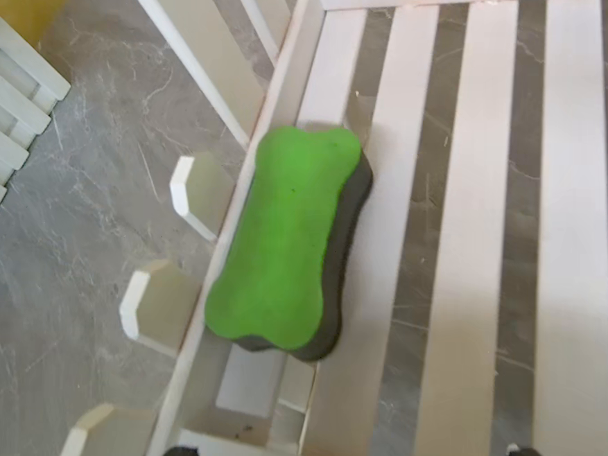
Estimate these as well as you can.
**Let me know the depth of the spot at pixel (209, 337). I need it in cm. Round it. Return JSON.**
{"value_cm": 15}

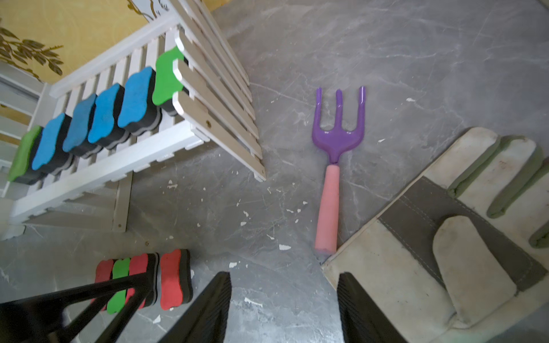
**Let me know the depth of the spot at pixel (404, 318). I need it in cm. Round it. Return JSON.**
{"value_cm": 19}

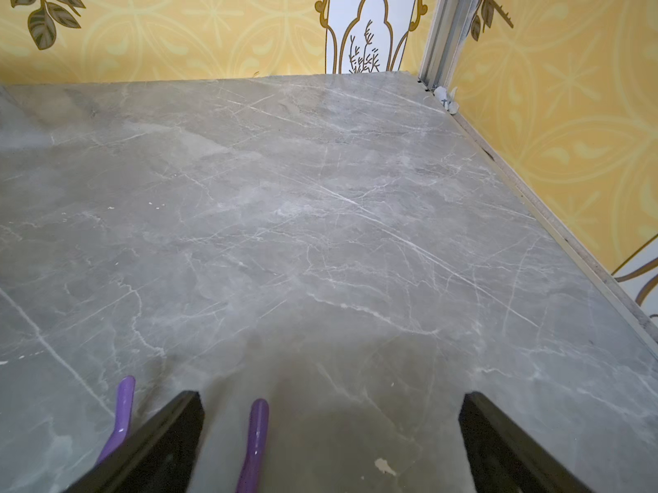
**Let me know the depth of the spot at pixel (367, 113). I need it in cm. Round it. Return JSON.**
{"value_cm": 35}

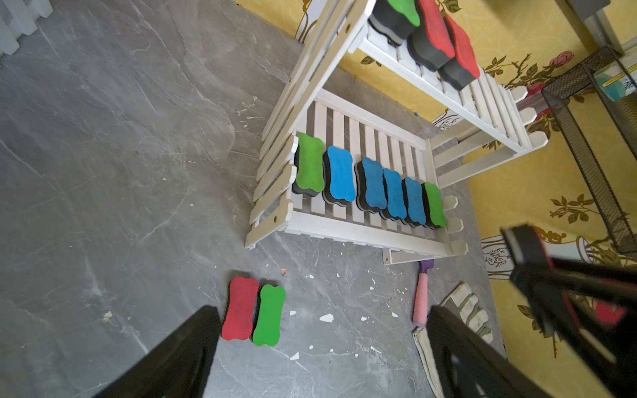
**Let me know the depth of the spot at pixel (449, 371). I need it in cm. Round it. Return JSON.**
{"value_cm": 8}

